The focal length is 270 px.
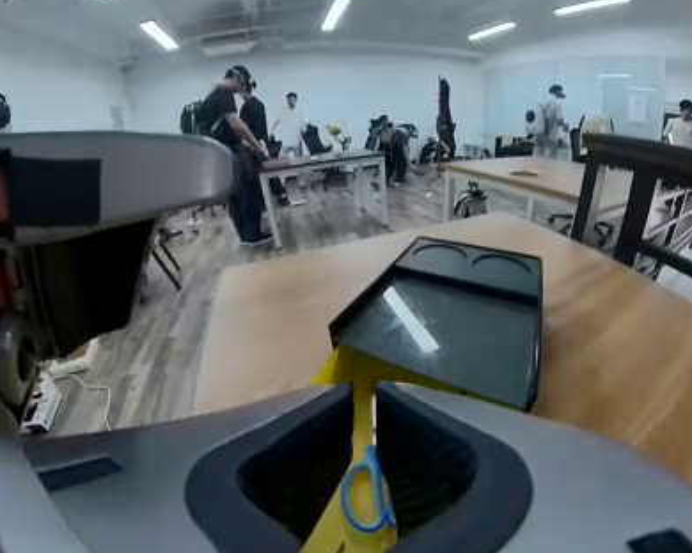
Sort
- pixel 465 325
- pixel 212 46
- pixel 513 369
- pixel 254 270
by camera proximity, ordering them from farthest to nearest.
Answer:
pixel 212 46 → pixel 254 270 → pixel 465 325 → pixel 513 369

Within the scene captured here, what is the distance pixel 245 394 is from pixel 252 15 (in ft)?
17.864

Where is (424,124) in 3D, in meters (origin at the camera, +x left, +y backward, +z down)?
(-1.698, -5.165, -3.312)

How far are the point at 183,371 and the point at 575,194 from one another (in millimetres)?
2045

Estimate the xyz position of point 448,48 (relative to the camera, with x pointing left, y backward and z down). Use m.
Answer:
(-2.094, -4.292, -4.811)

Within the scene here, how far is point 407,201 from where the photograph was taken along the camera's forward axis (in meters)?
3.351

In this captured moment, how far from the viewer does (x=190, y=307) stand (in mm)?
1848

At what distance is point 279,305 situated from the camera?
1.513 ft

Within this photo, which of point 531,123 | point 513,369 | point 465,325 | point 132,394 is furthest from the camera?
point 531,123

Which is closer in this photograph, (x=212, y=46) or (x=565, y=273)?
(x=565, y=273)

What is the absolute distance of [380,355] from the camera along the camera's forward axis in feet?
0.860

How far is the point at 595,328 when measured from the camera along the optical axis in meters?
0.300

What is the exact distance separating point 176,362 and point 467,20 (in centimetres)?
732.2

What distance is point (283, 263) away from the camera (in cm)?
59.2

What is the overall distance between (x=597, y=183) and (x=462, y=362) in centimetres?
70.4

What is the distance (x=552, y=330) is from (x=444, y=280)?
181 millimetres

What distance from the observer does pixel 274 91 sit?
4378 millimetres

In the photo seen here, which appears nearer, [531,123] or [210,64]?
[531,123]

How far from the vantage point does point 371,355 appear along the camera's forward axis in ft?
0.870

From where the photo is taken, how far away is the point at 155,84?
12.678 feet

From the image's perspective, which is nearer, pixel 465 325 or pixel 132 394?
pixel 465 325

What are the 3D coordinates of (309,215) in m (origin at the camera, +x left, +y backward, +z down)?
(0.460, -3.287, -0.761)

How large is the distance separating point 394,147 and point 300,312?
4.265 meters
